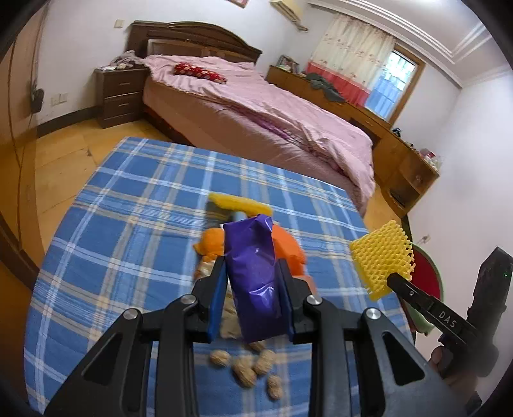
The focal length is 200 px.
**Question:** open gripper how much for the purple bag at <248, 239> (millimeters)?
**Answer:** 25

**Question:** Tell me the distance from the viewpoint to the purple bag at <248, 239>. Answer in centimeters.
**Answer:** 11.6

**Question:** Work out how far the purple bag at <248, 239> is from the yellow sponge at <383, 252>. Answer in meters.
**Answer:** 0.181

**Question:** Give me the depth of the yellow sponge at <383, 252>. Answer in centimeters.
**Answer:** 19.7

